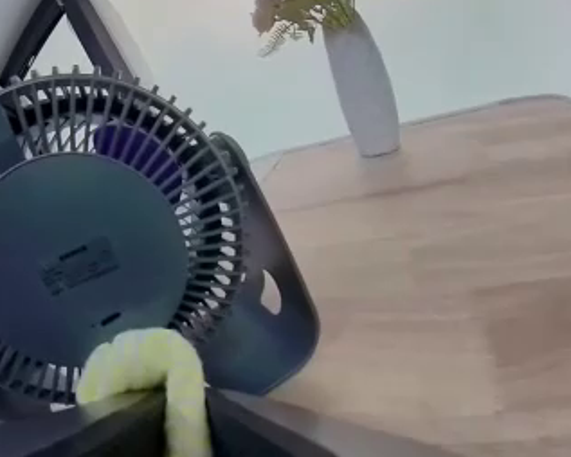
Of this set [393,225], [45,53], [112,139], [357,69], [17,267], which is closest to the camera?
[17,267]

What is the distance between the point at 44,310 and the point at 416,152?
16.81 inches

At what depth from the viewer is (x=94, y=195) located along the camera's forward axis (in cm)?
7.3

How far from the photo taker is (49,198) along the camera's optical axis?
0.064m

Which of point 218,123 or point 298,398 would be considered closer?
point 298,398

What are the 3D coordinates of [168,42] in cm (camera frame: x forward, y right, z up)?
(88.5, -39.4, 73.9)

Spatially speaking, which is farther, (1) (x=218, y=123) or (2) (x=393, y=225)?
(1) (x=218, y=123)

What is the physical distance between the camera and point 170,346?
0.092m

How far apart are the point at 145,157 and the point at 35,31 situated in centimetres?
164.4

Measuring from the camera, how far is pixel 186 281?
0.097 meters

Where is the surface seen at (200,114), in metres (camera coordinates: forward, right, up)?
(1.031, -0.316, 0.471)

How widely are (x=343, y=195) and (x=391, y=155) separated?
0.401ft

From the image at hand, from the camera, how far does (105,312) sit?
79mm

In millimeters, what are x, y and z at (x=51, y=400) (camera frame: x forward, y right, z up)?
(69, -90, -72)

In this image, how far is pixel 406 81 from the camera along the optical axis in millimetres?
826

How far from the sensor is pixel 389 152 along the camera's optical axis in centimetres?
40.1

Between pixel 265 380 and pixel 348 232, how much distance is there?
15.4 cm

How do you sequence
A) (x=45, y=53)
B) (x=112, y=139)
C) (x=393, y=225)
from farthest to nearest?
1. (x=45, y=53)
2. (x=393, y=225)
3. (x=112, y=139)

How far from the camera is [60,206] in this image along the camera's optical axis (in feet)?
0.216

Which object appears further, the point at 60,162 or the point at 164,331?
the point at 164,331

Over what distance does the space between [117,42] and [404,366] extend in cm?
135.9

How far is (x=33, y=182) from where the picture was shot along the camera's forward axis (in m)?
0.060

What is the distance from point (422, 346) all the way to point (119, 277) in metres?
0.152
